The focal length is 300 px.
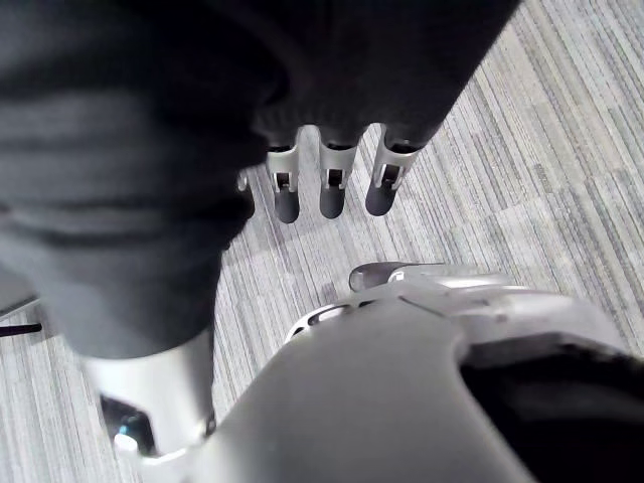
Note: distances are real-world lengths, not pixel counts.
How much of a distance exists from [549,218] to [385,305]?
0.505 meters

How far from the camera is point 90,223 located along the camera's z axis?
49 mm

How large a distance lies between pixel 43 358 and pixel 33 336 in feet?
0.256

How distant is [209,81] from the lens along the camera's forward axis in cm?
4.7

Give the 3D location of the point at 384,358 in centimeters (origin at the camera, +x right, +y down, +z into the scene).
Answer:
(2.8, 4.1, 11.5)

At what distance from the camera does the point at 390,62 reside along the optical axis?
7.0 centimetres

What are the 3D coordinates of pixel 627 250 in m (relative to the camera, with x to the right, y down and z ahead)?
(0.506, -0.002, 0.473)

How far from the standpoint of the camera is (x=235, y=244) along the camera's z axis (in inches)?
26.32

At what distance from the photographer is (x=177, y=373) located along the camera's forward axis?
0.223 feet

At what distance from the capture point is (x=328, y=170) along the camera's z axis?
0.159 m

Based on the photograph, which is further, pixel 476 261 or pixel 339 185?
pixel 476 261

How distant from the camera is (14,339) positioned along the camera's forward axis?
2.856ft

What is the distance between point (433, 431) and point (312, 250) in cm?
53.7

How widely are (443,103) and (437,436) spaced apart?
3.70 inches

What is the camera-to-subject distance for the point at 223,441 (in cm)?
8.8

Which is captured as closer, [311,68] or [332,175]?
[311,68]

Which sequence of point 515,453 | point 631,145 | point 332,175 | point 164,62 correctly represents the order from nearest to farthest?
point 164,62, point 515,453, point 332,175, point 631,145

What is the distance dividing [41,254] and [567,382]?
0.131 m

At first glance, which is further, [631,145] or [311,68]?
[631,145]

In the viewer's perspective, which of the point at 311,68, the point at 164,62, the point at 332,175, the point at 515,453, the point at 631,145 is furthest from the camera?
the point at 631,145

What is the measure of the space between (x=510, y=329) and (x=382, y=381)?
0.175ft

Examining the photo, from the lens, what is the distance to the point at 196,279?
6.2 cm

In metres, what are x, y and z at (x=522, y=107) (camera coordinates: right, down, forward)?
(0.375, -0.258, 0.534)
